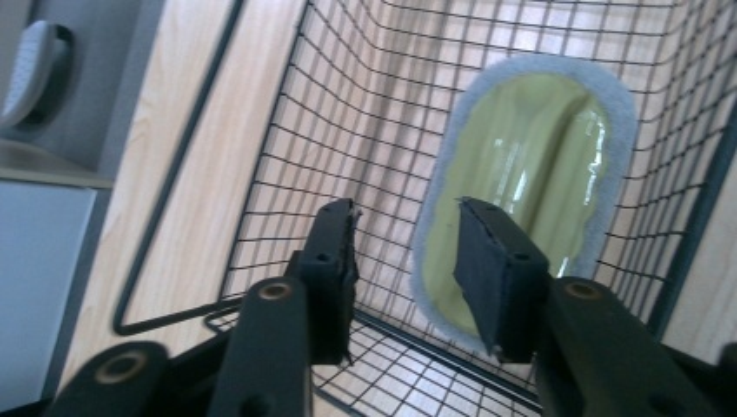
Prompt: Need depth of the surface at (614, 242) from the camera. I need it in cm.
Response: 17.1

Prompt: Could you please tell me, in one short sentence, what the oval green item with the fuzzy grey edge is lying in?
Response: The oval green item is lying in a black wire basket.

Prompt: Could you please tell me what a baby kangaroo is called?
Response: A joey

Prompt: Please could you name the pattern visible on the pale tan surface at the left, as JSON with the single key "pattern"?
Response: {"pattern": "wood grain"}

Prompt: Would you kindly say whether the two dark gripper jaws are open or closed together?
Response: Open, with a gap between them

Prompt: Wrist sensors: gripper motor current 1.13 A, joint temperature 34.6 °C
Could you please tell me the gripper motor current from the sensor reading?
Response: 1.13 A

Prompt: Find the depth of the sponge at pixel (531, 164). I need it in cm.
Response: 15.5

